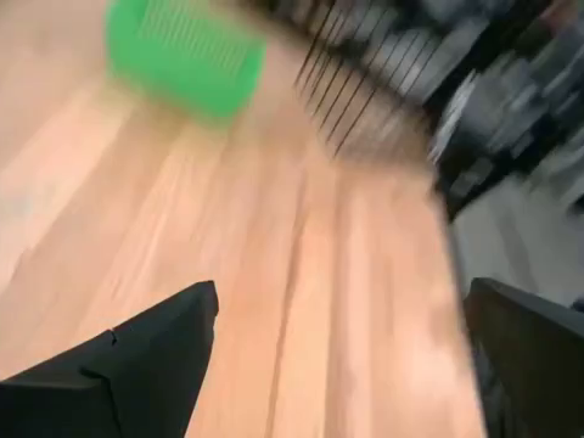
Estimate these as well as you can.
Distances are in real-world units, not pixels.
direct distance point column 378, row 247–point column 63, row 348: 12.8 inches
direct distance point column 177, row 196–point column 71, row 157: 3.5 inches
direct distance point column 232, row 400–point column 7, row 298: 6.2 inches
point column 71, row 157 camera distance: 12.8 inches
camera depth of point column 7, row 298: 9.8 inches
